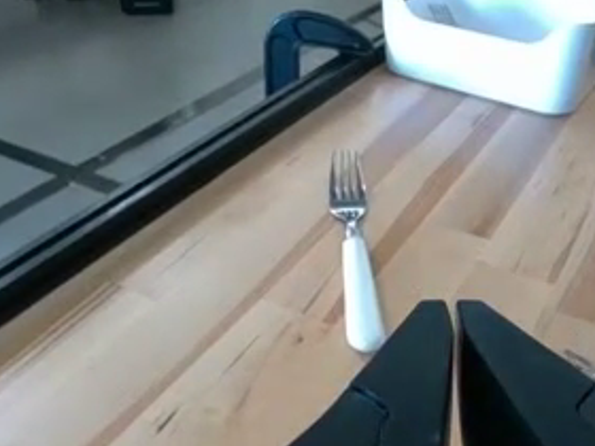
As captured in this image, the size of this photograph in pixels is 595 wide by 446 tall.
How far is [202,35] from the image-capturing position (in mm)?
3397

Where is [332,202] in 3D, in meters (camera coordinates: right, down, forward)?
(0.024, -0.013, 0.446)

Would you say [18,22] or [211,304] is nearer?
[211,304]

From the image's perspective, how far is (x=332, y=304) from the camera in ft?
1.20

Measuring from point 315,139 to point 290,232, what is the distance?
0.12m

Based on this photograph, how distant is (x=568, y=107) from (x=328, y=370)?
1.144ft

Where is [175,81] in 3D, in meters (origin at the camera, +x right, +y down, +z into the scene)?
(-0.496, -0.588, 2.954)

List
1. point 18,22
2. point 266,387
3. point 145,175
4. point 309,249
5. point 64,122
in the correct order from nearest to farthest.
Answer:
point 266,387
point 309,249
point 145,175
point 64,122
point 18,22

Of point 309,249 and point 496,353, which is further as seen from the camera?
point 309,249

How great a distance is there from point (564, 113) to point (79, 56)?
9.731 ft

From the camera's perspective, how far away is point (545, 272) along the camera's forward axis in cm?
38.2

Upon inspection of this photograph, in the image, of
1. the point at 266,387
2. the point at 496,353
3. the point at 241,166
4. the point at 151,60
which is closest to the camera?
the point at 496,353

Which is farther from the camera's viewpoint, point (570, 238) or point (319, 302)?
point (570, 238)

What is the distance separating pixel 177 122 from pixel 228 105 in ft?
0.77

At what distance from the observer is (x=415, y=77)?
24.06 inches

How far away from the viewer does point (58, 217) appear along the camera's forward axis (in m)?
2.10

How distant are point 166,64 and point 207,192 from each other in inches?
109.35

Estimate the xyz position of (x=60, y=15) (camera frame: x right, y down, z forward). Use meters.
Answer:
(-1.166, -1.037, 3.612)

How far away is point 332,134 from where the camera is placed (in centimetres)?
53.1

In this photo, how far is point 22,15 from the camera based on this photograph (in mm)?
3603

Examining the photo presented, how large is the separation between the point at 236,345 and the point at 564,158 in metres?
0.29

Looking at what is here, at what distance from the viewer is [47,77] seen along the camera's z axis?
299.3 cm

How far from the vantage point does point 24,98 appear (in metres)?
2.83
